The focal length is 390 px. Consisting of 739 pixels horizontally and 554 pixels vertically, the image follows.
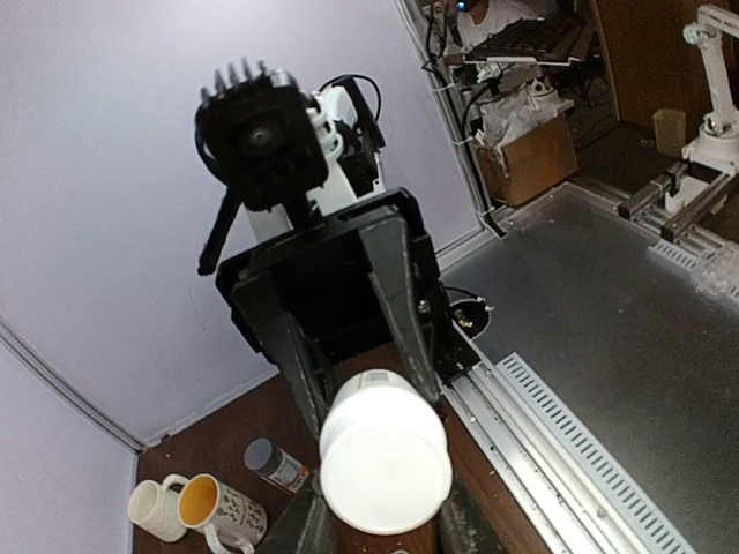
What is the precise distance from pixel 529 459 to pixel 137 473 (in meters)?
0.829

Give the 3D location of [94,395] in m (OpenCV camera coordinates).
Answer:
(-0.675, 0.252, 0.725)

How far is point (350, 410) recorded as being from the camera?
0.095 meters

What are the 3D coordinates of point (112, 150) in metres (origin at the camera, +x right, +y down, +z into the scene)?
(-0.460, -0.237, 0.532)

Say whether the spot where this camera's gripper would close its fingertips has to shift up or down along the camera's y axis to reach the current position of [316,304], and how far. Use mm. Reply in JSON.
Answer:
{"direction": "up", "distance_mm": 46}

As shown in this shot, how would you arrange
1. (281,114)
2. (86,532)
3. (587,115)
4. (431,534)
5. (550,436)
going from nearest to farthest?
(281,114) → (431,534) → (550,436) → (86,532) → (587,115)

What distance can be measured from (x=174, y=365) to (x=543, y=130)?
3.177ft

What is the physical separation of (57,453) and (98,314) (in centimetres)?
31.4

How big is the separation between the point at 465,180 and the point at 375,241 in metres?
0.691

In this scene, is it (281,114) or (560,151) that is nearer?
(281,114)

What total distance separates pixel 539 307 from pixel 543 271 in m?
0.090

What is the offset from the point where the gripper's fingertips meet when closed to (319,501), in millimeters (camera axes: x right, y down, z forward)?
(-15, -3, -12)

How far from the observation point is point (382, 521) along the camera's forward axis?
0.082m

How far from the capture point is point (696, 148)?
64.7cm

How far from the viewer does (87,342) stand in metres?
0.667

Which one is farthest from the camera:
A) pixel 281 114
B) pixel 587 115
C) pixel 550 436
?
pixel 587 115

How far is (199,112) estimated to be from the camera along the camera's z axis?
0.102 m

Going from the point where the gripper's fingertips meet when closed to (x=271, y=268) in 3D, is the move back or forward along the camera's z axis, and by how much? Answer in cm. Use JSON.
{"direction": "forward", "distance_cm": 6.3}

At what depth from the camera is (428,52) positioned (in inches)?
23.58

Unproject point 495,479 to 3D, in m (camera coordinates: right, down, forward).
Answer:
(0.149, 0.246, 0.446)

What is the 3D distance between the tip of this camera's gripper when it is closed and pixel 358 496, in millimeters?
14

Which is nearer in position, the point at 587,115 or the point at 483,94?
the point at 483,94

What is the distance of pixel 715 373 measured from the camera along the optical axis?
38.7 centimetres

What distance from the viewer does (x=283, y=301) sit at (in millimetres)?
153

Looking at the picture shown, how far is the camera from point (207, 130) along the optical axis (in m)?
0.105

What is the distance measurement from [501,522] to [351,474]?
0.428 m

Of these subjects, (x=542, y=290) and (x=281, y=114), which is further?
(x=542, y=290)
